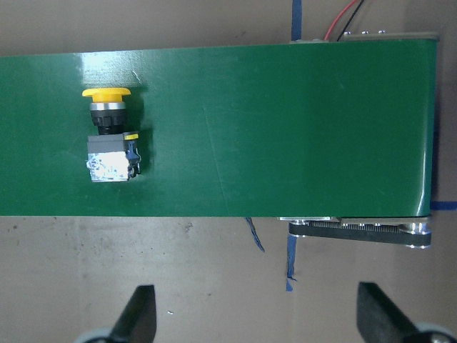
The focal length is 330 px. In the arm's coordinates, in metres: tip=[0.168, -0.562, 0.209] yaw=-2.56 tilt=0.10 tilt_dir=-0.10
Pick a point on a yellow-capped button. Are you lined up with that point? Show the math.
Yellow-capped button: pixel (101, 94)
Where the gripper would land: (255, 226)
Error right in the picture ~ -0.130 m
Error up in the picture ~ 0.119 m
Picture right, in the arm's axes = (cos(yaw), sin(yaw)) = (cos(-2.56), sin(-2.56)) = (-0.836, -0.549)
Picture up, in the arm's axes = (-sin(yaw), cos(yaw)) = (0.549, -0.836)
Move = error right * picture right + error up * picture up = -0.130 * (-0.836, -0.549) + 0.119 * (0.549, -0.836) = (0.174, -0.028) m
New position = tip + move = (0.168, -0.562) + (0.174, -0.028) = (0.342, -0.590) m
Length of the move = sqrt(0.174**2 + (-0.028)**2) = 0.176 m
Lined up (within 0.02 m)? 0.176 >= 0.02, so no
